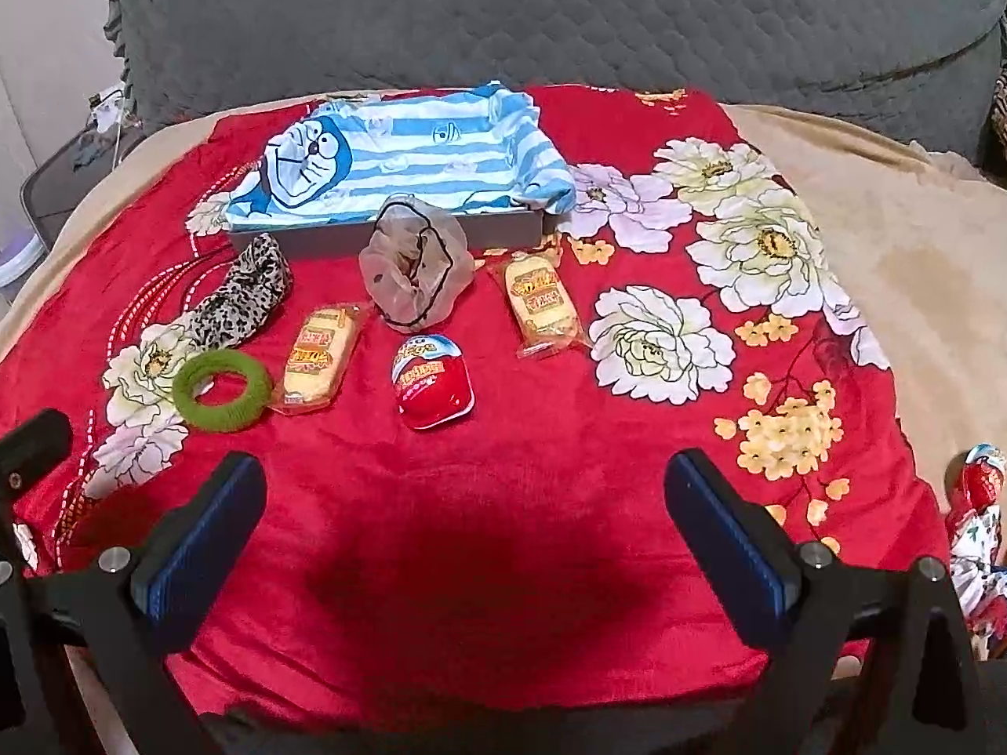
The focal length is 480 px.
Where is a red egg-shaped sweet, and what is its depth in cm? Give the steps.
Position in the image: (432, 382)
Opposite edges: (418, 334), (442, 425)
Size in the image = √((442 - 418)² + (425 - 334)²) = 94 px
Actual size ≈ 6.0 cm
Distance = focal length × actual size / size in the image = 480 × 6.0 / 94 = 30.6 cm
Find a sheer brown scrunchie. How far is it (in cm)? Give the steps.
Position in the image: (416, 267)
Opposite edges: (388, 323), (443, 210)
Size in the image = √((443 - 388)² + (323 - 210)²) = 126 px
Actual size ≈ 10.1 cm
Distance = focal length × actual size / size in the image = 480 × 10.1 / 126 = 38.5 cm
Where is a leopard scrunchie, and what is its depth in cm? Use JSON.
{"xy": [242, 292], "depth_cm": 37.7}
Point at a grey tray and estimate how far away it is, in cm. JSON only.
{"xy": [505, 228], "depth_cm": 41.2}
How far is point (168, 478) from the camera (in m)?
0.267
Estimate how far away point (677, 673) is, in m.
0.173
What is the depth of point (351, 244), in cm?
42.7
